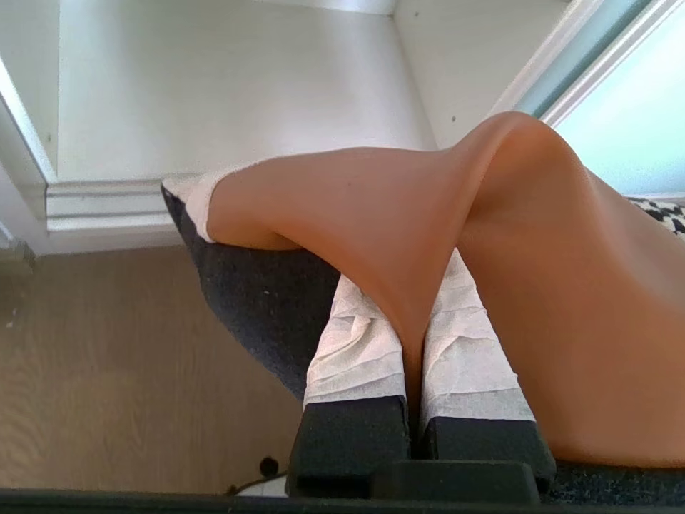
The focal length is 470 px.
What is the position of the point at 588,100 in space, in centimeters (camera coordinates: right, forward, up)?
(36.2, 68.3, 23.1)

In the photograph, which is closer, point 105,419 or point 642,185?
point 105,419

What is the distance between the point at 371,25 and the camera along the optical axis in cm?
113.7

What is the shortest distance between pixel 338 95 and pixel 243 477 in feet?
2.597

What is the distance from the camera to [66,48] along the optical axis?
33.83 inches

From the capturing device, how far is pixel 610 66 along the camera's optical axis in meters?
0.625

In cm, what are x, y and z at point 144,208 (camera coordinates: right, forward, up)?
(-33.4, 79.8, 8.2)

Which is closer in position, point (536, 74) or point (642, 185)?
point (536, 74)

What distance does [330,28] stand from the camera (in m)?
1.106

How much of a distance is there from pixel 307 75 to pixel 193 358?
0.653m

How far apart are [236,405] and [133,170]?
17.15 inches

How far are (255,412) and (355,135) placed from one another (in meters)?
0.600

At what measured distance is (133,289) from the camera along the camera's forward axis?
30.98 inches

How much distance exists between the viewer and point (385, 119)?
42.11 inches

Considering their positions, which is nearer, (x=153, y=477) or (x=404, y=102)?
(x=153, y=477)

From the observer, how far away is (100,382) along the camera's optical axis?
2.386ft

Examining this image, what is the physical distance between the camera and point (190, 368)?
0.769 meters

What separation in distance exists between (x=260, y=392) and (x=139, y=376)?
0.191 meters

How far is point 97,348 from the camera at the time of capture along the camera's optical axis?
2.432 feet

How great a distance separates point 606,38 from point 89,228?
30.83 inches

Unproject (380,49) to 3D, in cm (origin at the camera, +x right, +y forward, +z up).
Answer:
(9.3, 114.5, 50.4)
